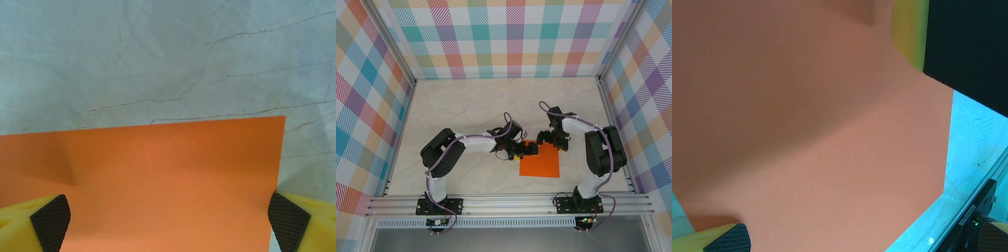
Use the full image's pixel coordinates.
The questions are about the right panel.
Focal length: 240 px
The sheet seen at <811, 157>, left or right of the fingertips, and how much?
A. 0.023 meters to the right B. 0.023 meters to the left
B. 0.023 meters to the left
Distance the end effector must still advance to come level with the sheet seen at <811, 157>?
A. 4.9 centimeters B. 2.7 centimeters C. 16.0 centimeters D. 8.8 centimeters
B. 2.7 centimeters
